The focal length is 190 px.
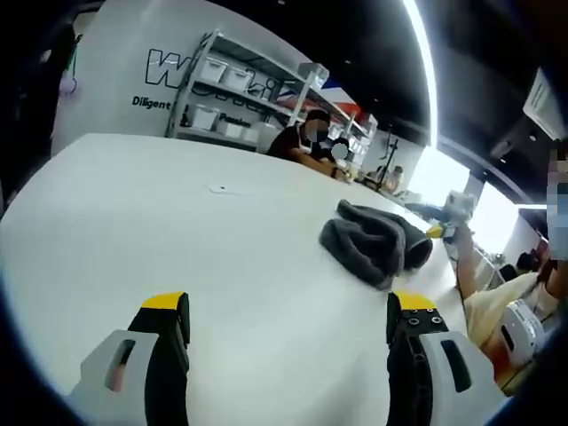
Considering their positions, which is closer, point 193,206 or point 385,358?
point 385,358

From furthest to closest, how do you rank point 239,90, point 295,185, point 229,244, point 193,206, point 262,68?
1. point 262,68
2. point 239,90
3. point 295,185
4. point 193,206
5. point 229,244

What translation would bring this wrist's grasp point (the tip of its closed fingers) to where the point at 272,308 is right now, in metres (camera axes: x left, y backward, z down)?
(0.011, -0.039, 0.040)

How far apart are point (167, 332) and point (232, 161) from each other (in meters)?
0.68

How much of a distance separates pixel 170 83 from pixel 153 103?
319 millimetres

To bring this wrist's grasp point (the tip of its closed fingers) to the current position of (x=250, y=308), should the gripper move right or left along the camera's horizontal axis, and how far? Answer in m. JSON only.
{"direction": "left", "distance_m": 0.031}

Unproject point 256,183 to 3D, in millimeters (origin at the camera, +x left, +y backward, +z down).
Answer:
(83, -510, -82)

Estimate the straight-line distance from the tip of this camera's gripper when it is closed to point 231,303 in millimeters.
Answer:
62

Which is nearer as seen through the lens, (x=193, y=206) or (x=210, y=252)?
(x=210, y=252)

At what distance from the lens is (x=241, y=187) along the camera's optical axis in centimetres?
43.7

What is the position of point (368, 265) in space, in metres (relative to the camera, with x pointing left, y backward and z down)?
(-0.126, -0.262, 0.081)

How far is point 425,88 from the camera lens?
2.06 metres

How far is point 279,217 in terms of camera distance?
1.175 feet

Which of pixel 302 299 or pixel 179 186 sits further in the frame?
pixel 179 186

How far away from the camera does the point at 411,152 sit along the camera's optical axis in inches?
190.41

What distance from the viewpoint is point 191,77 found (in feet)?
4.24

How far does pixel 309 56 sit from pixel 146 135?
298.5cm

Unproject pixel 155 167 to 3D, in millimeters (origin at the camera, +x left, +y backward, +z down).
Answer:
(311, -357, -109)

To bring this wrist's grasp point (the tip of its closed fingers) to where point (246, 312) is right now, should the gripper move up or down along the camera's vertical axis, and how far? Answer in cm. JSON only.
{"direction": "down", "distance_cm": 3.8}

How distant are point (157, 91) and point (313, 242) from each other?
2534 mm

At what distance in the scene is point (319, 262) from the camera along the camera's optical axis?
267 millimetres

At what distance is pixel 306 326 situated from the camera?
0.15 m

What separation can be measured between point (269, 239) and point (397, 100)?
4490mm

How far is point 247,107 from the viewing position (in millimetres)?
2520

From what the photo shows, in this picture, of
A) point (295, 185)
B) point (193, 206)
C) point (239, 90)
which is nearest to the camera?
point (193, 206)

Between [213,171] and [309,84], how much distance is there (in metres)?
2.49

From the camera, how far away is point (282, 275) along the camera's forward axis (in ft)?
0.70
